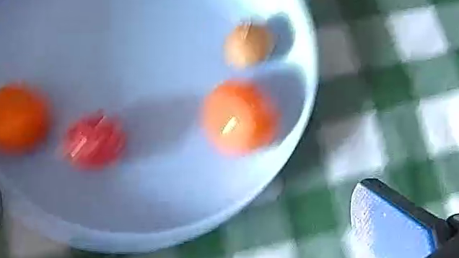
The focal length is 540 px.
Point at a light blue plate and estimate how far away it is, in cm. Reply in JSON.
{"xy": [117, 19], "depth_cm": 31.4}
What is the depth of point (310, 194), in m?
0.264
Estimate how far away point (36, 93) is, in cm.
27.8
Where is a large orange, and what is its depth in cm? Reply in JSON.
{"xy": [16, 117], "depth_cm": 26.8}
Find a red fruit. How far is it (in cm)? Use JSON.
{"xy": [93, 143], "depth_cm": 26.2}
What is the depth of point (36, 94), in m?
0.278
